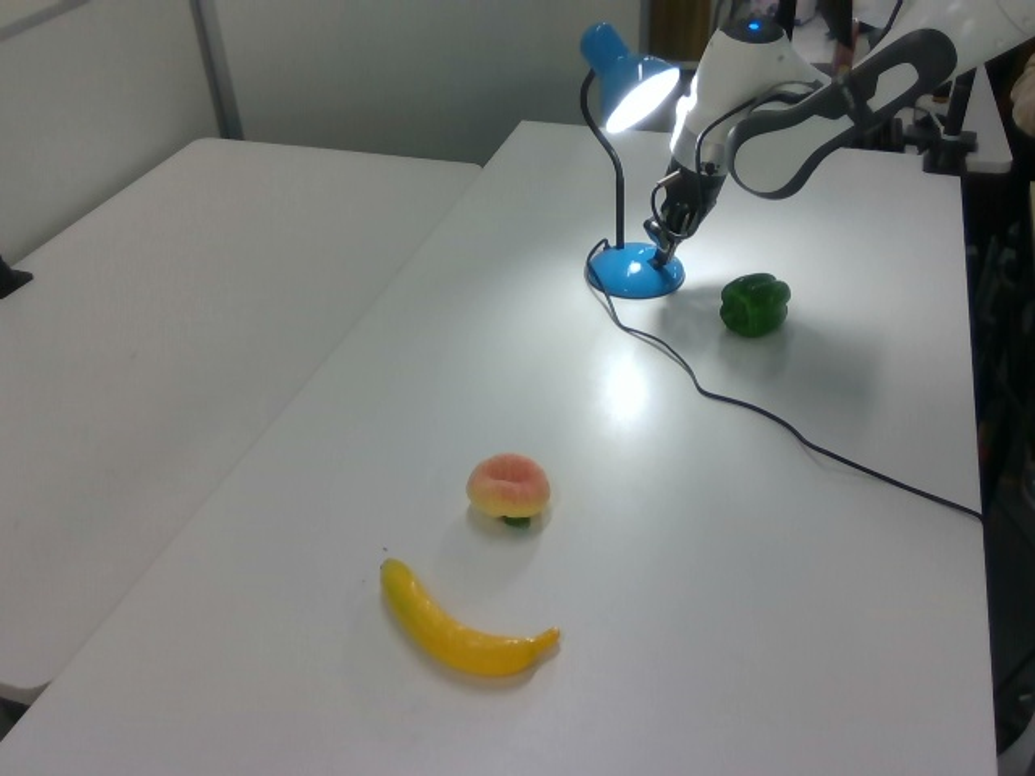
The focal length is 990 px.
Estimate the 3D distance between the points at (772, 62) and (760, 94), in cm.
4.2
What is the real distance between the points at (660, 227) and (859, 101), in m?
0.34
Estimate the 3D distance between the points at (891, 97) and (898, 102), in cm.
0.8
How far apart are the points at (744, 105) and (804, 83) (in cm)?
7.0
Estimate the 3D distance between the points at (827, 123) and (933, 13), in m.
0.14
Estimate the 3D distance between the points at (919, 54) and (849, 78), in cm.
6.8
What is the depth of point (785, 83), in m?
1.11
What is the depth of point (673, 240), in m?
1.33
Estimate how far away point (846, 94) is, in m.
1.00
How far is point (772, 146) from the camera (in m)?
1.05
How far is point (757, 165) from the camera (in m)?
1.07
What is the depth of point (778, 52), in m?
1.10
